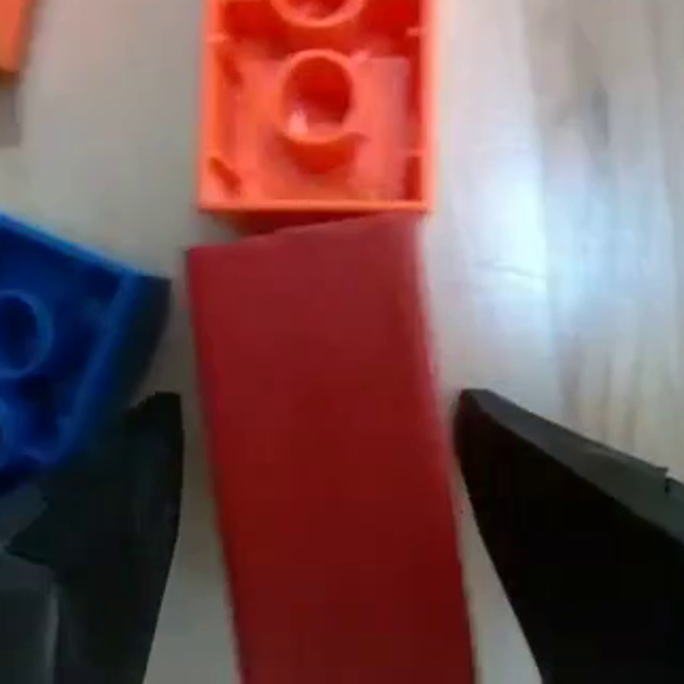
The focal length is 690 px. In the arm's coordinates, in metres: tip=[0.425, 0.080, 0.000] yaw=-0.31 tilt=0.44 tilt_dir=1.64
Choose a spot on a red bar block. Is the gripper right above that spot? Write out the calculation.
Red bar block: at (330, 449)
Spot straight below the gripper: (332, 423)
Error right in the image ≈ 0.002 m
Error up in the image ≈ 0.001 m
Image right, in the arm's axes = (cos(yaw), sin(yaw)) = (cos(-0.31), sin(-0.31)) = (0.952, -0.305)
Image up, in the arm's axes = (-sin(yaw), cos(yaw)) = (0.305, 0.952)
Move = error right * image right + error up * image up = 0.002 * (0.952, -0.305) + 0.001 * (0.305, 0.952) = (0.002, 0.000) m
Goal = tip + move = (0.425, 0.080) + (0.002, 0.000) = (0.427, 0.080) m
Length of the move = sqrt(0.002^2 + 0.000^2) = 0.002 m
Lined up (within 0.02 m)? 0.002 < 0.02, so yes
